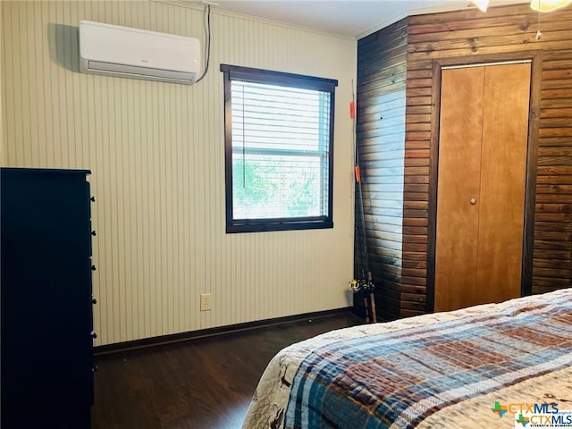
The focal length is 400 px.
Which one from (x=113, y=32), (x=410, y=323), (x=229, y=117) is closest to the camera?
(x=410, y=323)

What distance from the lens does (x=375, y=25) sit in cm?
318

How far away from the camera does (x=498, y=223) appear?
109 inches

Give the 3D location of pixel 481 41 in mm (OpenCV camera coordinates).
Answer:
(1342, -1188, 2754)

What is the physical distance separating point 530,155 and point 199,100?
229 centimetres

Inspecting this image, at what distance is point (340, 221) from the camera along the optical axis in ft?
11.6

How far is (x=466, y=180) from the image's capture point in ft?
9.32

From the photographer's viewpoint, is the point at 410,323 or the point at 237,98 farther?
the point at 237,98

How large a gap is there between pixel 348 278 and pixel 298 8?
223cm

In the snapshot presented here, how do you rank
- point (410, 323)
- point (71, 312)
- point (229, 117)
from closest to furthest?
point (410, 323)
point (71, 312)
point (229, 117)

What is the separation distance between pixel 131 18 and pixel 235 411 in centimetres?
248

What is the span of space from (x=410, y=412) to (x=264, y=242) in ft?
7.88

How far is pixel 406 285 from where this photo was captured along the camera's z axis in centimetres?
302

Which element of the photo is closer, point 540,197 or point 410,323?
point 410,323

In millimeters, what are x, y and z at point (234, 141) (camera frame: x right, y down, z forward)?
(-389, -552, 3035)

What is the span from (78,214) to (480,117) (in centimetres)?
257

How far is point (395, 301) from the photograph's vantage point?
10.2ft

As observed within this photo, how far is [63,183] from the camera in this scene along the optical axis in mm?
1680

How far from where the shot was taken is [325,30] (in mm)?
3289

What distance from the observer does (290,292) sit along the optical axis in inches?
131

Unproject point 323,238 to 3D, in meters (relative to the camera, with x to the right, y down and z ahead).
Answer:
(0.33, 0.20, 3.46)

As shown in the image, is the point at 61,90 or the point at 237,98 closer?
the point at 61,90

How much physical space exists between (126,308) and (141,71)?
1573 millimetres
